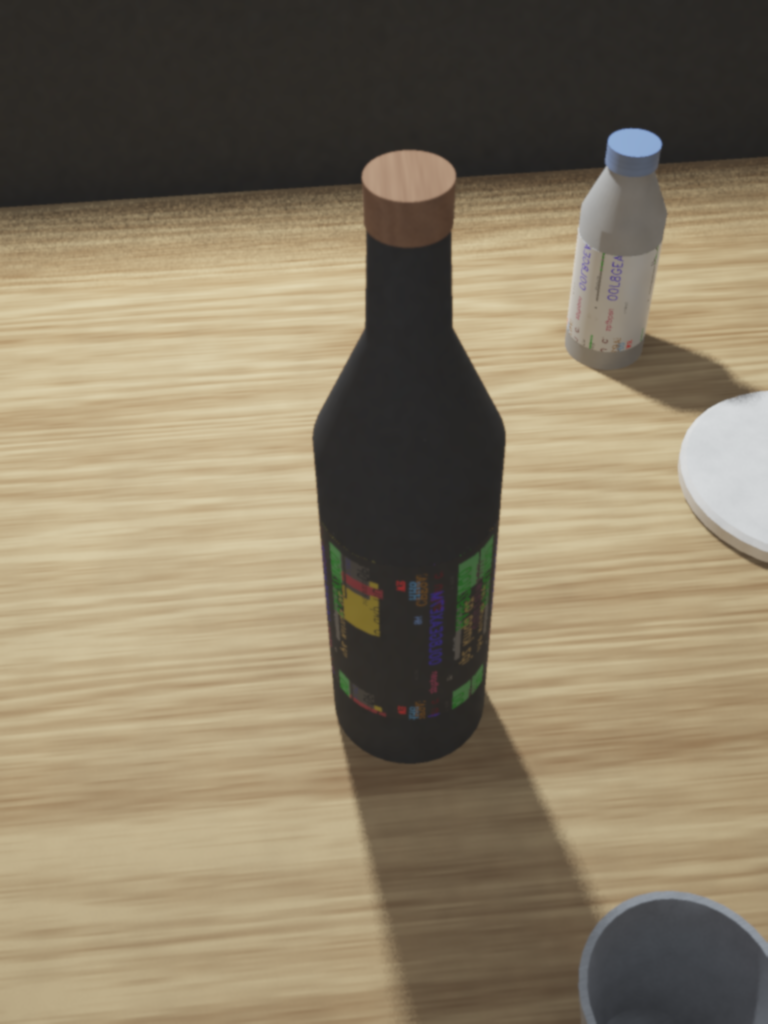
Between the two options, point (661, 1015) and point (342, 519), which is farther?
point (661, 1015)

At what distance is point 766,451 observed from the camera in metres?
0.700

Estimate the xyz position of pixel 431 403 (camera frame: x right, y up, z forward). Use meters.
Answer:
(0.017, 0.039, 0.427)

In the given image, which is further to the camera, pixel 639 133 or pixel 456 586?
pixel 639 133

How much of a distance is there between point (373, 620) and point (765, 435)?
32.4cm

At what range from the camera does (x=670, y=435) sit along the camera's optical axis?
2.395 feet

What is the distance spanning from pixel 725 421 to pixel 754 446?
2.5cm

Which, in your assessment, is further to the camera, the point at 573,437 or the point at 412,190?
the point at 573,437

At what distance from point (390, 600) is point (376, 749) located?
12.1 centimetres

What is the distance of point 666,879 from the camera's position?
53.8 cm

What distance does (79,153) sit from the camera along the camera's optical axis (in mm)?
880

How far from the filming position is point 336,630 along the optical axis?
53.0 centimetres

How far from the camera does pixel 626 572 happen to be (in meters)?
0.658

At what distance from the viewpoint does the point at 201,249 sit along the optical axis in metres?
0.867

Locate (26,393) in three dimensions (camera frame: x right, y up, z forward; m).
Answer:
(-0.229, 0.076, 0.765)

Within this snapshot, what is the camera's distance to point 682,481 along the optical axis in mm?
693

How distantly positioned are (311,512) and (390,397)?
273 millimetres
